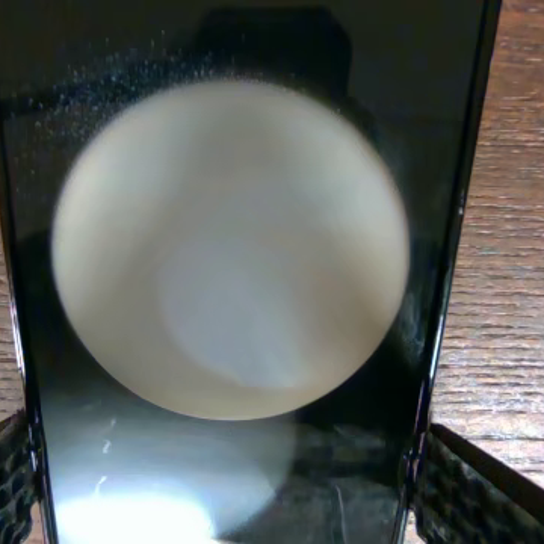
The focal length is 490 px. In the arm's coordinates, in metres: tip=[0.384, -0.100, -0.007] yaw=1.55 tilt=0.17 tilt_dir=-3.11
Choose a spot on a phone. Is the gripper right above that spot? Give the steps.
Phone: at (162, 475)
Going straight down, the gripper lands at: (230, 447)
Offset right in the image ~ -0.013 m
Offset up in the image ~ -0.006 m
Image right, in the arm's axes = (cos(yaw), sin(yaw)) = (cos(1.55), sin(1.55)) = (0.021, 1.000)
Image up, in the arm's axes = (-sin(yaw), cos(yaw)) = (-1.000, 0.021)
Move = offset right * image right + offset up * image up = -0.013 * (0.021, 1.000) + (-0.006) * (-1.000, 0.021) = (0.006, -0.013) m
New position = tip + move = (0.384, -0.100) + (0.006, -0.013) = (0.390, -0.113) m
Distance to move = sqrt(0.006**2 + (-0.013)**2) = 0.014 m
Lined up (within 0.02 m)? 0.014 < 0.02, so yes
